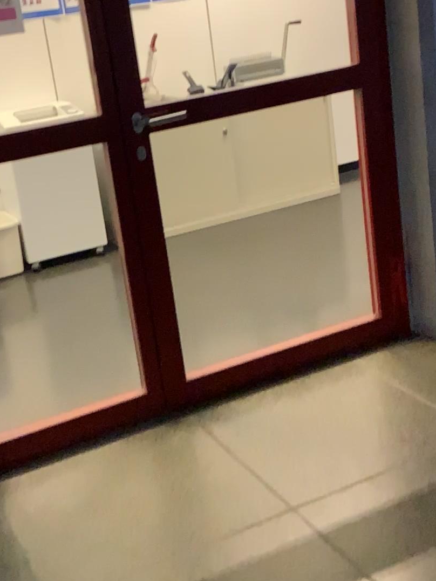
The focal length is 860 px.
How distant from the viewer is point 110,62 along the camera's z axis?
2.70 m

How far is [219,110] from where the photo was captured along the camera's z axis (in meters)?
3.09

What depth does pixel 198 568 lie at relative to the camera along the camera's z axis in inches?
90.7

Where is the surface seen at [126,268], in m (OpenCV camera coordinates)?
(-0.31, -0.07, 2.87)

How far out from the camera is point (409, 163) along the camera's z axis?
3219 mm

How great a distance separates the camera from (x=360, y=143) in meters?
3.26

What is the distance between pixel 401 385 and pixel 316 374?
0.33 m

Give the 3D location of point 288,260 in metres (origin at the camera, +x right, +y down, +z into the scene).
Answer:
(0.38, -0.16, 4.67)

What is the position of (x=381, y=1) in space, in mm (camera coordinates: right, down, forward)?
(592, -1044, 3053)

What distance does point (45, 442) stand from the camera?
292 centimetres

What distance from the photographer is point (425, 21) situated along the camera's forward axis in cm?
306

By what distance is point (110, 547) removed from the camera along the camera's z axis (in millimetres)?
2424

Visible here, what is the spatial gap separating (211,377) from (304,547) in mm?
911

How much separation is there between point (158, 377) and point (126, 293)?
34cm

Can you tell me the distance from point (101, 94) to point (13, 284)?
2349 millimetres

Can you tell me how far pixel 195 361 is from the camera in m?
3.41
